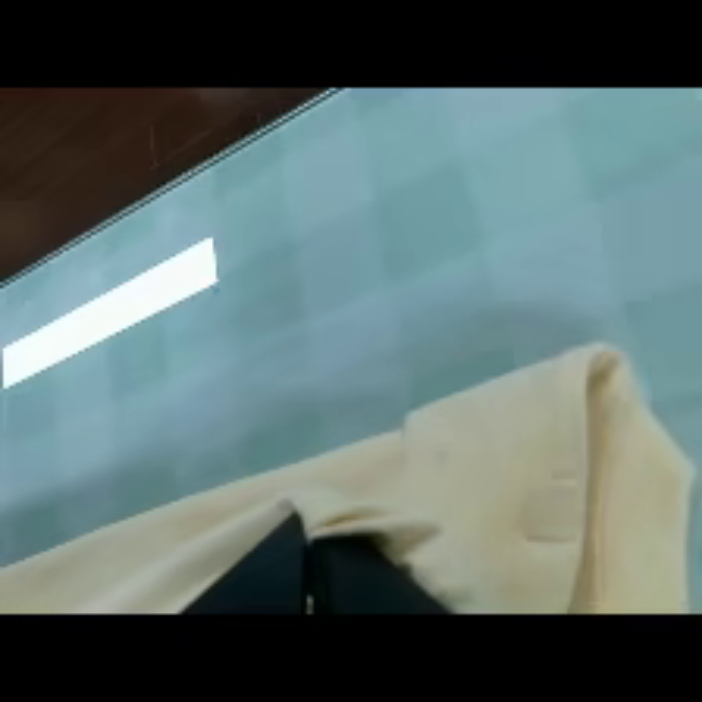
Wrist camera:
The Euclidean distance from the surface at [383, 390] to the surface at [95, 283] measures 18.9 centimeters.
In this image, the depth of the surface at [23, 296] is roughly 42.5 centimeters.
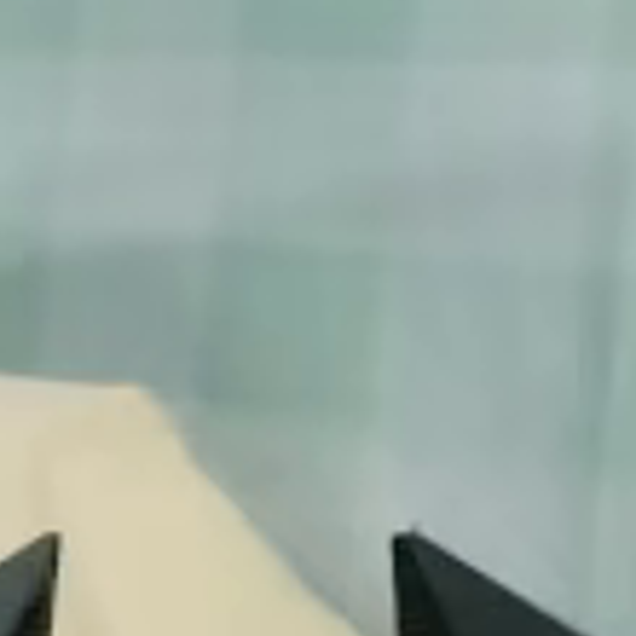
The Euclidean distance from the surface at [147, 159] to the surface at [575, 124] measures 9.4 centimeters.
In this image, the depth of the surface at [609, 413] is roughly 25.8 centimeters.
